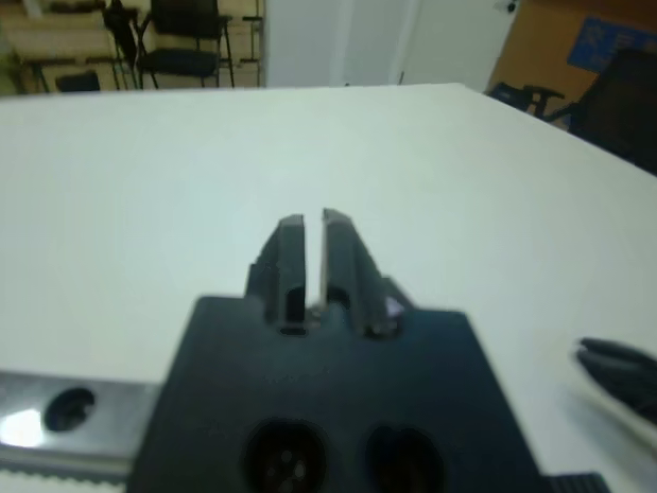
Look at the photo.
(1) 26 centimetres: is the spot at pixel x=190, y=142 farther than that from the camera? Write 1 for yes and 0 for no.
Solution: 1
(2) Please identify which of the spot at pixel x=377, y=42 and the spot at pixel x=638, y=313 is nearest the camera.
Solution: the spot at pixel x=638, y=313
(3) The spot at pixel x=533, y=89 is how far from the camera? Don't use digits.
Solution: one hundred fifty-six centimetres
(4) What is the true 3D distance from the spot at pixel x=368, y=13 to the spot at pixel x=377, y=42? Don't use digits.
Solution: twenty-eight centimetres
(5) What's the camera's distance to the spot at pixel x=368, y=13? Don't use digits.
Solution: two hundred ninety-seven centimetres
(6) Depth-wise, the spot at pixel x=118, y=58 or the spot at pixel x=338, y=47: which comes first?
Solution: the spot at pixel x=118, y=58
